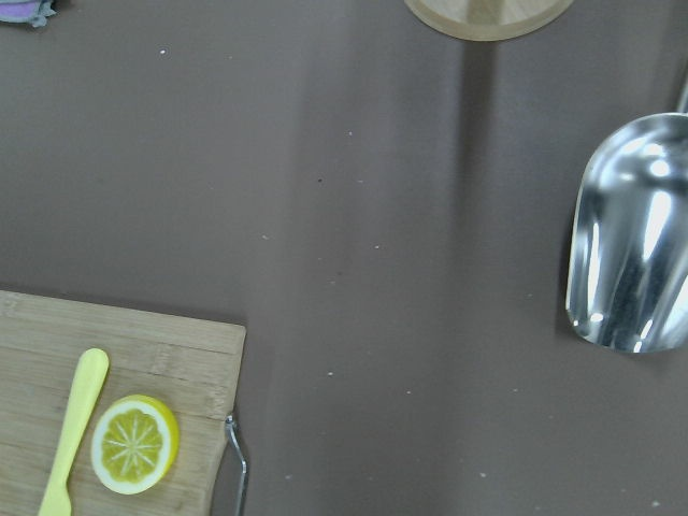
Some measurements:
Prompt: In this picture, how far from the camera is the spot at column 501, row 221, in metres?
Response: Roughly 0.353 m.

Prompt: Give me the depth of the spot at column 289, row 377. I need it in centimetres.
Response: Estimated at 35.5 cm.

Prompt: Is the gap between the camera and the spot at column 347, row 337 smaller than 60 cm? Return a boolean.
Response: True

